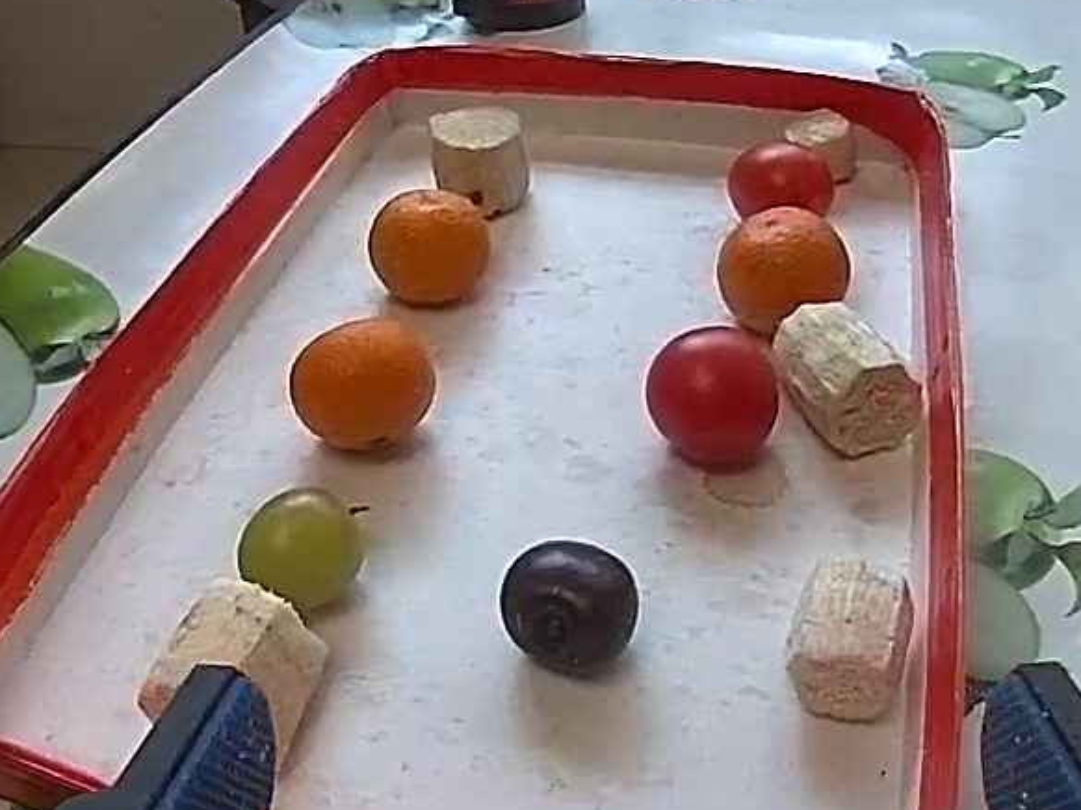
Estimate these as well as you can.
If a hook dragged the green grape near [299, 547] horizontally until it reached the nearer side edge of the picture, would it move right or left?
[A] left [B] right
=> [A]
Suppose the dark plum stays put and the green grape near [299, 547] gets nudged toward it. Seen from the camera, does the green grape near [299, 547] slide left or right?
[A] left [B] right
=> [B]
